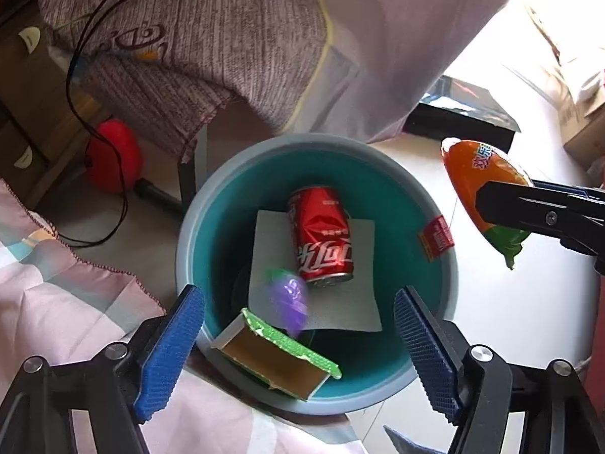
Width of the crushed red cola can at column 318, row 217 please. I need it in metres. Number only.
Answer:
0.054
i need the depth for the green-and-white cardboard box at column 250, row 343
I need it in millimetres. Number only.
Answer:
165
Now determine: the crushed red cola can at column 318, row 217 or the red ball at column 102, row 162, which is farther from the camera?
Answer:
red ball
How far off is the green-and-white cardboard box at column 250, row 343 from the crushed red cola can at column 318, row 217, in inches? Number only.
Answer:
6.2
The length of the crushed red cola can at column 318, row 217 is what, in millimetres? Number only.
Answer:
98
